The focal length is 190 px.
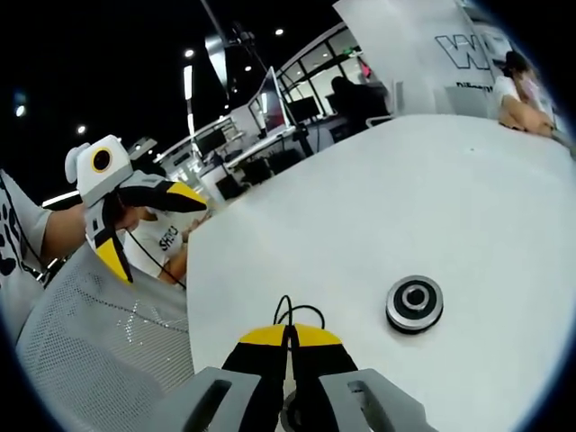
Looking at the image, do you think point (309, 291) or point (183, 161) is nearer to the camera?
point (309, 291)

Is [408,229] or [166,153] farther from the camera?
[166,153]

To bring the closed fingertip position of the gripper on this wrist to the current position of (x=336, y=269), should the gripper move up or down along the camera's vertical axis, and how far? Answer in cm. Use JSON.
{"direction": "up", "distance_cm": 2.3}

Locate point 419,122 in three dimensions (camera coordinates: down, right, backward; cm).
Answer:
(-43.4, 52.8, -54.7)

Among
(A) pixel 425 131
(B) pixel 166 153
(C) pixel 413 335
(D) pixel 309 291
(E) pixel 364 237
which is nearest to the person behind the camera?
(C) pixel 413 335

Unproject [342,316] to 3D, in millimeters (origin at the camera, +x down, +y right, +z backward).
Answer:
(68, 41, -135)

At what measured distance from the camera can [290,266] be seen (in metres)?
0.210

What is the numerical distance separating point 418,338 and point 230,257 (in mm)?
261

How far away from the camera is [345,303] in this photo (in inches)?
5.64

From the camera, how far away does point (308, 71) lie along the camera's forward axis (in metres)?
2.998

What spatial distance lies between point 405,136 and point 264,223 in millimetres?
495

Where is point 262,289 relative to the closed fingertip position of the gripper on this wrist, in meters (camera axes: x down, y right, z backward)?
(0.003, -0.034, -0.072)

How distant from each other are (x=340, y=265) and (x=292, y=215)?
0.489 feet

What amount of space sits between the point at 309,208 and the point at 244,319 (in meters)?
0.200

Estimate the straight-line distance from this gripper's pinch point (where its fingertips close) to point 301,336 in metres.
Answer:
0.040

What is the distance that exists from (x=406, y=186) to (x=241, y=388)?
0.972 feet

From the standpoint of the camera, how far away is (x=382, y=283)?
14.2 cm

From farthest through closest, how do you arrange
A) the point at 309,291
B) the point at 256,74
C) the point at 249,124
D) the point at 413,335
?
the point at 249,124 → the point at 256,74 → the point at 309,291 → the point at 413,335

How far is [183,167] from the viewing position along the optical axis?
156.34 inches

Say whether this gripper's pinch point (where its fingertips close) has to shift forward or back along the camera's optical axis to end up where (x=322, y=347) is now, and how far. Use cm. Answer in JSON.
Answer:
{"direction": "back", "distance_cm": 5.2}

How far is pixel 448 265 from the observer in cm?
11.9

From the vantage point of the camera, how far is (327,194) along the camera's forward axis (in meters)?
0.323

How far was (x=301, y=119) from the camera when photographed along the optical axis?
2292mm

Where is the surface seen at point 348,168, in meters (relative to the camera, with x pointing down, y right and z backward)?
(-0.133, 0.128, -0.386)

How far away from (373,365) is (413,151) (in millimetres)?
423

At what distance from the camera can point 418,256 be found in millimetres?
144

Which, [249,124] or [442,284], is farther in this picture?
[249,124]
